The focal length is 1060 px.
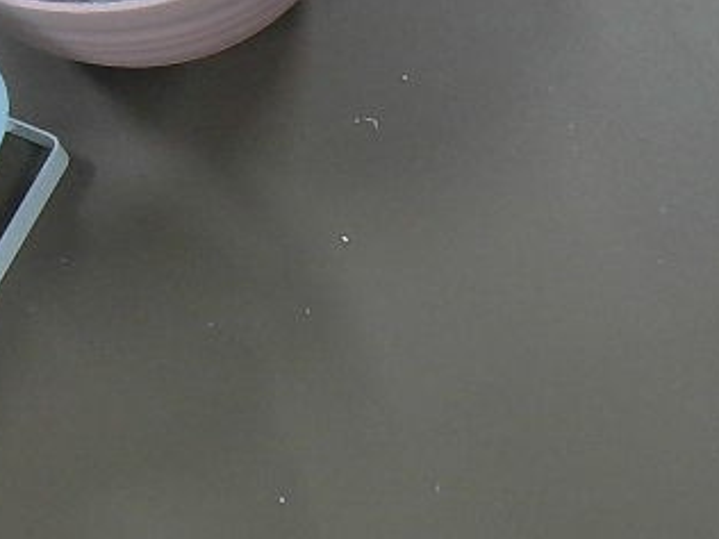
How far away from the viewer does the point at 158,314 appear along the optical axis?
434 mm

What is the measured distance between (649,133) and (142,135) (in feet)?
0.71

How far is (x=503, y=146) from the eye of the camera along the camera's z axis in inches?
17.96

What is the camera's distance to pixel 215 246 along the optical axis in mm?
444

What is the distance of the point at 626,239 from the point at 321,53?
0.16 meters

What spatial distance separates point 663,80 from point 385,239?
143 millimetres

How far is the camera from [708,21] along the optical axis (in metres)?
0.47

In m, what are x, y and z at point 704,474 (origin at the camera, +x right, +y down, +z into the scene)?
(0.135, 0.080, 0.399)

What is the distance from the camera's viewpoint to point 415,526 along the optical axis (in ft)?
1.30

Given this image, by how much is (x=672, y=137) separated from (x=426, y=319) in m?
0.14

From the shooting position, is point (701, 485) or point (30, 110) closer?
point (701, 485)

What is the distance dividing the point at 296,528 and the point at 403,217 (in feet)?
0.45

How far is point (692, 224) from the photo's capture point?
0.44 meters

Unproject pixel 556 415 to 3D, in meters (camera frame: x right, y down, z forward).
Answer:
(0.078, 0.058, 0.411)

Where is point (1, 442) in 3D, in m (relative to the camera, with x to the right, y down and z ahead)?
(-0.139, 0.068, 0.417)

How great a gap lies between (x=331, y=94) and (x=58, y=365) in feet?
0.53

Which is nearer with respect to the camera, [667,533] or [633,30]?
[667,533]

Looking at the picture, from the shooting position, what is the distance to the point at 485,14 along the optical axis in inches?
18.93

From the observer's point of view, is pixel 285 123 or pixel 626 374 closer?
pixel 626 374

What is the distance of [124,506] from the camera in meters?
0.41

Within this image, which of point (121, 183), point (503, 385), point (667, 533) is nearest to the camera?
point (667, 533)

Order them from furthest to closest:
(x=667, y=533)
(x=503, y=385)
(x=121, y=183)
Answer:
(x=121, y=183), (x=503, y=385), (x=667, y=533)

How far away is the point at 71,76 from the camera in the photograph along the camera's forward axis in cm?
47.8
